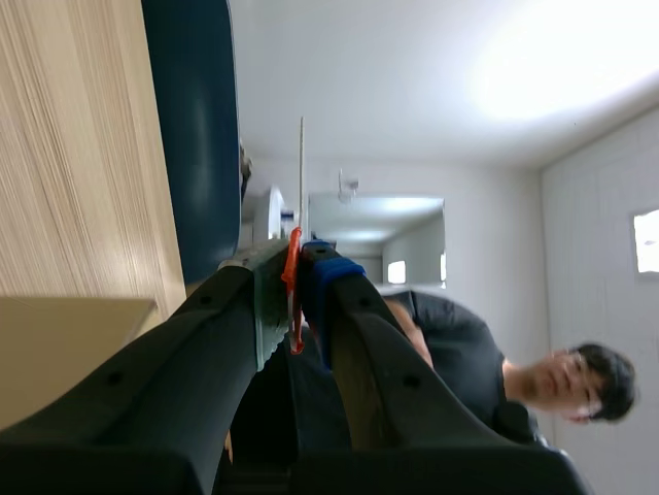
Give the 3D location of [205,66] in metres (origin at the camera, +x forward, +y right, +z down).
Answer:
(0.502, -0.163, -0.224)

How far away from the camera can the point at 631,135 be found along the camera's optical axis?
205.8 centimetres

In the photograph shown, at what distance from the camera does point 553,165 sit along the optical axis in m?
2.687

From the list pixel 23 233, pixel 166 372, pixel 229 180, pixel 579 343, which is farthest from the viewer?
pixel 579 343

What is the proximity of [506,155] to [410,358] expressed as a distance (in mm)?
2815

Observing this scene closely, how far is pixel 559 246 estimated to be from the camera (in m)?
2.608

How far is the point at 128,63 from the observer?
382mm

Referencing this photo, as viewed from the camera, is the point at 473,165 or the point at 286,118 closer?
the point at 286,118

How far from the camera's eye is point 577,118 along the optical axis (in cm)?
207.1

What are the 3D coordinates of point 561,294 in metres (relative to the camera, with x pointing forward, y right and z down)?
(2.575, 1.456, 0.316)

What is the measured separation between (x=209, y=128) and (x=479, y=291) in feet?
8.266

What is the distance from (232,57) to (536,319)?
275.9 centimetres

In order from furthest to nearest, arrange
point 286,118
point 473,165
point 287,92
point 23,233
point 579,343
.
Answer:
point 473,165 → point 579,343 → point 286,118 → point 287,92 → point 23,233

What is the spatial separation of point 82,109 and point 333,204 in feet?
8.346

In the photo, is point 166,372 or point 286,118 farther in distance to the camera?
point 286,118

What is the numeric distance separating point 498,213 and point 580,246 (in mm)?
554

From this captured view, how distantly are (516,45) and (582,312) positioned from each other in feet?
5.432

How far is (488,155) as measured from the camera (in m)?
2.603

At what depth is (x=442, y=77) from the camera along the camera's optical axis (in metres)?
1.749

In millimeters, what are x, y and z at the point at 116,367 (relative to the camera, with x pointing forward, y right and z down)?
(66, -36, 20)

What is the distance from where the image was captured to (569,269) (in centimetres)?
250.3

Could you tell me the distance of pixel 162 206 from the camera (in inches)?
19.14

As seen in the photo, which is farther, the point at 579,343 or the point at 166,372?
the point at 579,343
